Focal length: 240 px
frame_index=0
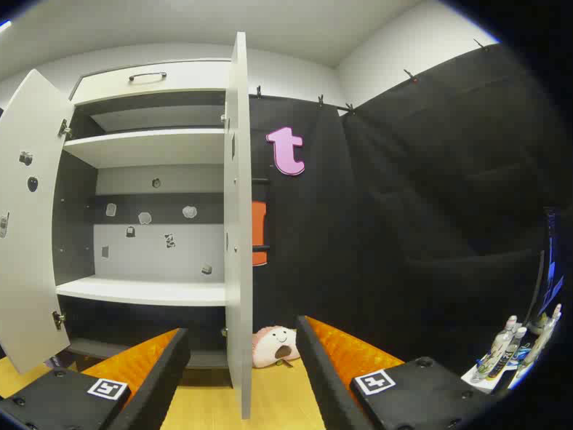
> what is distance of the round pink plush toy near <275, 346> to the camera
It's 0.662 meters away.
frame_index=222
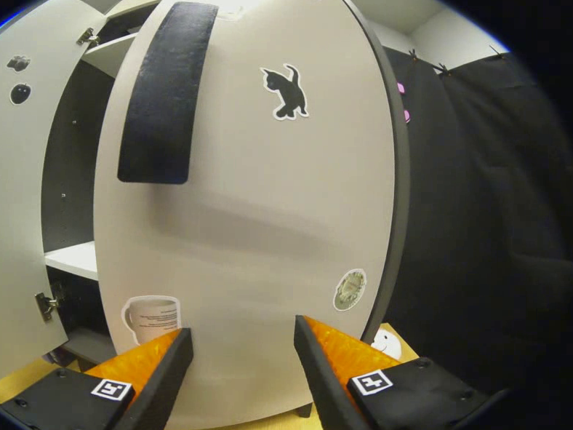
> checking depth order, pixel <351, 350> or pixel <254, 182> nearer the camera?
Pixel <351, 350> is nearer.
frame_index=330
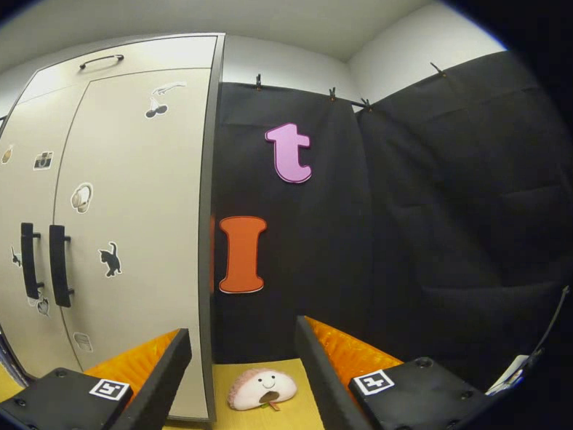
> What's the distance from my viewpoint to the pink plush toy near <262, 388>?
About 0.497 meters.
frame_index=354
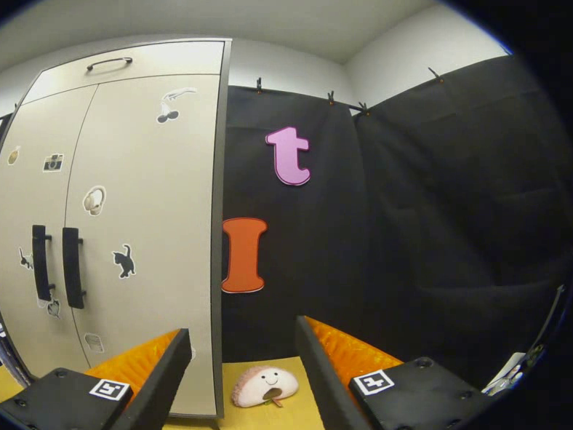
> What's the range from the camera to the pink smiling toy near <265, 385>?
Roughly 0.516 meters.
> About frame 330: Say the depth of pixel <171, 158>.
Roughly 0.327 meters.
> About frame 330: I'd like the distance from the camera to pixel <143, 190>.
It's roughly 0.305 meters from the lens.
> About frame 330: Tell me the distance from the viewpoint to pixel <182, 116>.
That's 0.342 meters.
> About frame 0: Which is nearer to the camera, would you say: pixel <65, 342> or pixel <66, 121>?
Pixel <65, 342>, it seems.
